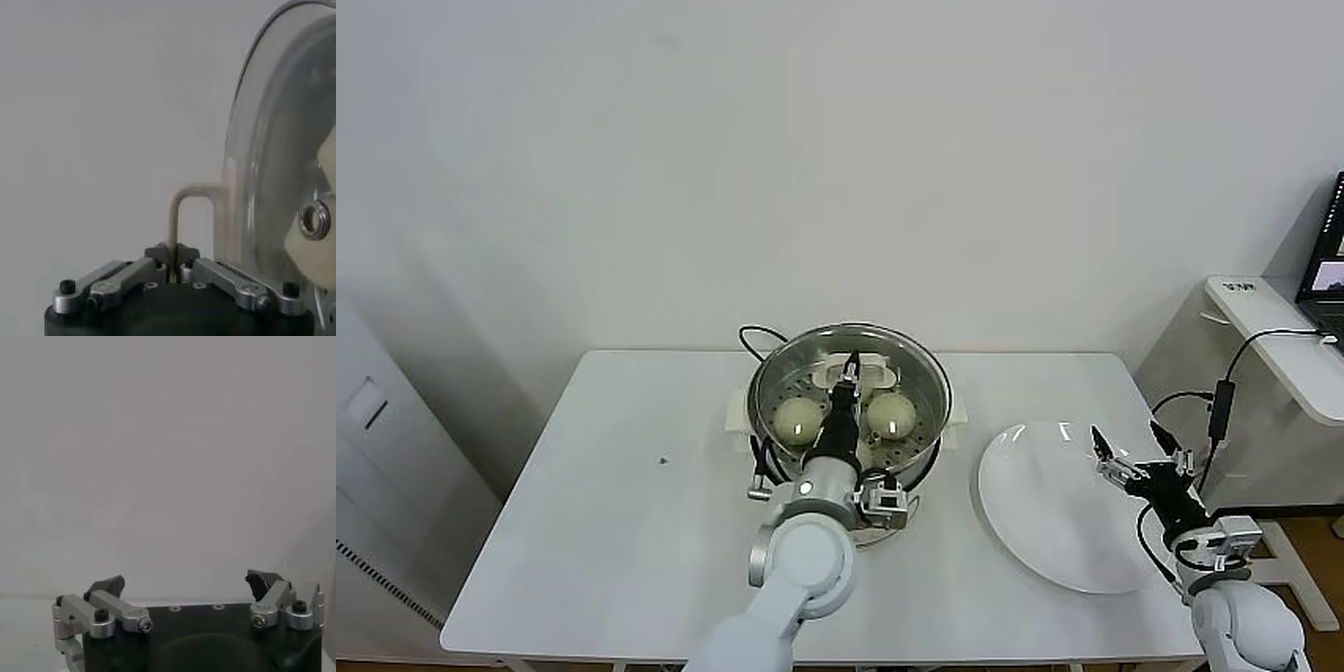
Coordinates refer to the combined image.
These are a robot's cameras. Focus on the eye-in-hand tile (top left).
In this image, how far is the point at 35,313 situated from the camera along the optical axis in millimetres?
510

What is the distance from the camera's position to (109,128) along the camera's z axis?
1.796 ft

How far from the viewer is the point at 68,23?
567 mm

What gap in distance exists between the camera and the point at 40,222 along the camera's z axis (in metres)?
0.526

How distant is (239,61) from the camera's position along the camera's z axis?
0.570 m

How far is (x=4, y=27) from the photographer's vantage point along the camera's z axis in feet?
1.839

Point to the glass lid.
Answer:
[273,155]

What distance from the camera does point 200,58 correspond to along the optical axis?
1.864 ft

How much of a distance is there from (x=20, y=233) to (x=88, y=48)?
321 mm

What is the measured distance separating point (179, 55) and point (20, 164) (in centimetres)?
31.5

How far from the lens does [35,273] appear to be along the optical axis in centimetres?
51.7

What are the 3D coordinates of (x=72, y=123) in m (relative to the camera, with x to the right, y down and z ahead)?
(-0.155, -0.073, 0.546)

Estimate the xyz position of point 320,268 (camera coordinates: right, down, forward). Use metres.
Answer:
(0.127, 0.084, 0.289)

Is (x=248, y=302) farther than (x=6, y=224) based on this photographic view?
No

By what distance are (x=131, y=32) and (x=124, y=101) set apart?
11.9 cm

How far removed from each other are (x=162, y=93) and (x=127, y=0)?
6.80 inches

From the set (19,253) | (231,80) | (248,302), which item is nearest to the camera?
(248,302)
